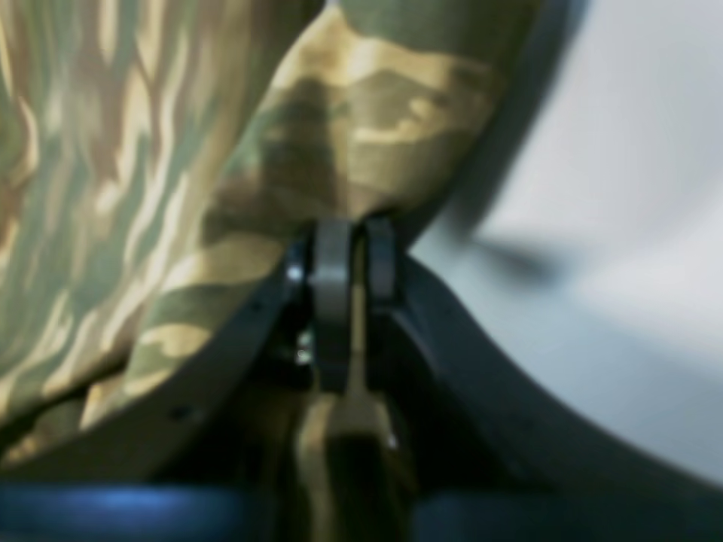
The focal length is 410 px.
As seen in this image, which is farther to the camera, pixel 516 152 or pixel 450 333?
pixel 516 152

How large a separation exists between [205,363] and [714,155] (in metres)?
0.118

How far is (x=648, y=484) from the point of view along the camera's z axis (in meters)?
0.048

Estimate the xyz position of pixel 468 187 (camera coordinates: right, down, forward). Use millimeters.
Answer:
(31, -24, 121)

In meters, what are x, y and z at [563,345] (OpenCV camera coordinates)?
(0.054, 0.020, 0.112)

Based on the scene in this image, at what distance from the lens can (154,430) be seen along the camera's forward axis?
0.053 m

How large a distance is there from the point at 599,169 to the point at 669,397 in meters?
0.058

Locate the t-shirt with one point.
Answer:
[92,187]

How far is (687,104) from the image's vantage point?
98 mm

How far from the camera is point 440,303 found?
0.273 feet

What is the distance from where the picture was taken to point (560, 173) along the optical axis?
0.361 feet

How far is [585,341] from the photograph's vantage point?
10.9 cm

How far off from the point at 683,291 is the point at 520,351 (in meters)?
0.040

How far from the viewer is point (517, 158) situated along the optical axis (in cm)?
11.5

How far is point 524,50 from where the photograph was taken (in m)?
0.112

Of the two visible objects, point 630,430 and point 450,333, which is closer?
point 450,333

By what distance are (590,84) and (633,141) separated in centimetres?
1.8
